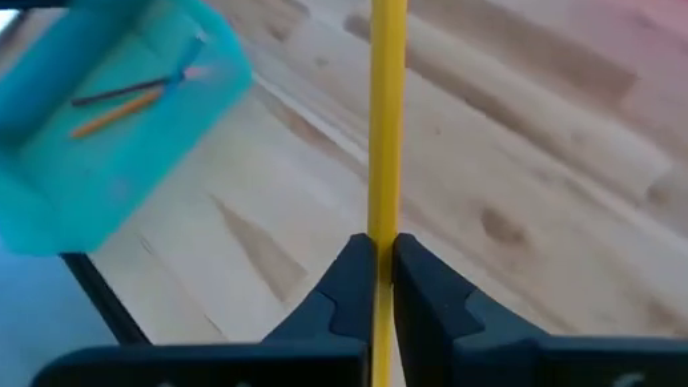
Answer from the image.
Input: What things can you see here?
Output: I can see a yellow stick held in dark gripper jaws, a turquoise bin with a few thin items inside, and a wooden surface.
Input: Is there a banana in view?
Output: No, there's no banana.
Input: How far is the surface at x=429, y=290 from where the picture was taken?
Output: About 7.6 centimetres.
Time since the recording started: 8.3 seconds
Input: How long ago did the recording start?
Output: The recording started 8.3 seconds ago.
Input: What's the distance to the yellow pencil seen at x=385, y=87 from the camera position?
Output: About 9.5 centimetres.
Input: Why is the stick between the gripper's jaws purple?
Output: It's yellow, not purple.
Input: Compute the depth of the surface at x=524, y=75 in camera coordinates.
Output: About 33.4 centimetres.
